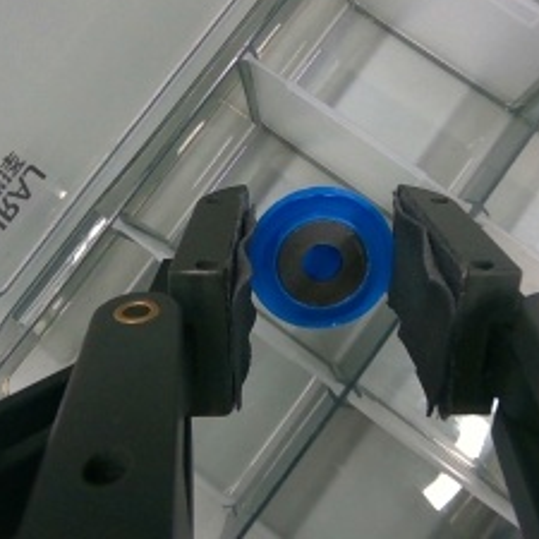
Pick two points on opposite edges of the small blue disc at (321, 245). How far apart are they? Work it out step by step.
Actual span: about 2.6 cm
Opposite edges: (321, 188), (321, 326)
Span in pixels = 326 - 188 = 138 px
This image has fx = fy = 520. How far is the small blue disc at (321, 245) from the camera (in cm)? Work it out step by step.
Depth = focal length * actual span / span in pixels = 520 * 2.6 / 138 = 9.8 cm
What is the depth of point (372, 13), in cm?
16.2
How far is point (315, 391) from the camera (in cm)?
15.1
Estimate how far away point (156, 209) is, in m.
0.157
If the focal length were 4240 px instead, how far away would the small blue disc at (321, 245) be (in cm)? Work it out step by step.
Depth = focal length * actual span / span in pixels = 4240 * 2.6 / 138 = 79.9 cm
